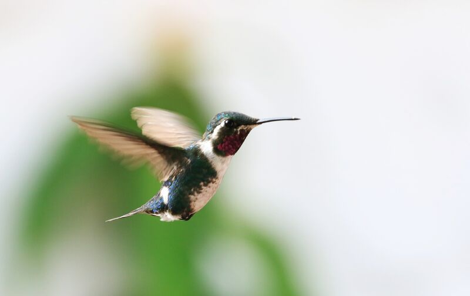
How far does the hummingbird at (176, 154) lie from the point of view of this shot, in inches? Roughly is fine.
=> 14 inches
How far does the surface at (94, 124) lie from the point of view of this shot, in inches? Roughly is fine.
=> 12 inches
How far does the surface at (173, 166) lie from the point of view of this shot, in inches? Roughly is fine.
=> 14 inches
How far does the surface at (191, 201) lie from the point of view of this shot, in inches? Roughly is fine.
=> 13 inches
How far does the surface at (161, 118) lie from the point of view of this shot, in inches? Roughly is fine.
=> 15 inches
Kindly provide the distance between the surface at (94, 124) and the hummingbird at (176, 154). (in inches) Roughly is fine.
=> 2 inches
